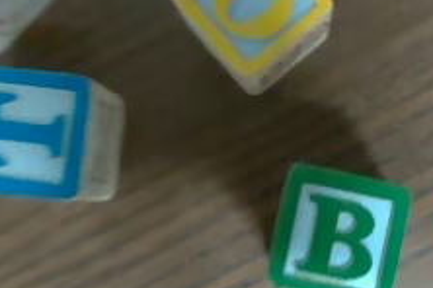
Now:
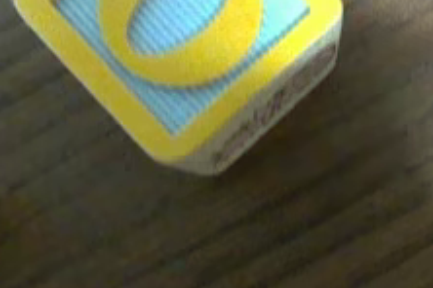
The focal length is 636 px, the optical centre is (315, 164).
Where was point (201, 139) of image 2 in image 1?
[260, 66]
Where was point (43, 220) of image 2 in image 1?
[156, 119]
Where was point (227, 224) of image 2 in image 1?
[262, 125]
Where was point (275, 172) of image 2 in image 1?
[291, 96]
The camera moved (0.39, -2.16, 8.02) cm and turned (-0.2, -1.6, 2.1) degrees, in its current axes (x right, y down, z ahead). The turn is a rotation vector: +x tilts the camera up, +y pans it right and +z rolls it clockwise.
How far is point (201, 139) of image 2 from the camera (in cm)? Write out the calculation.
Same point in image 1: (260, 66)
Lens distortion: small
With the camera's turn undone = (260, 66) rotated by (0.2, 1.6, -2.1) degrees = (274, 66)
Parallax in x = 274 − 201 = 73 px
Pixels from centre = 274 − 315 = -41 px
Depth = (focal length × move right − pixels from centre × move ahead) ÷ parallax = (636 × 0.39 − (-41) × 8.02) ÷ 73 = (248.04 − (-328.82)) ÷ 73 = 576.86 ÷ 73 = 7.9 cm
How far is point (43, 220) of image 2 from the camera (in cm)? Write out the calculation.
Same point in image 1: (156, 119)
Lens distortion: small
With the camera's turn undone = (156, 119) rotated by (0.2, 1.6, -2.1) degrees = (173, 123)
Parallax in x = 173 − 43 = 130 px
Pixels from centre = 173 − 315 = -142 px
Depth = (focal length × move right − pixels from centre × move ahead) ÷ parallax = (636 × 0.39 − (-142) × 8.02) ÷ 130 = (248.04 − (-1138.84)) ÷ 130 = 1386.88 ÷ 130 = 10.7 cm
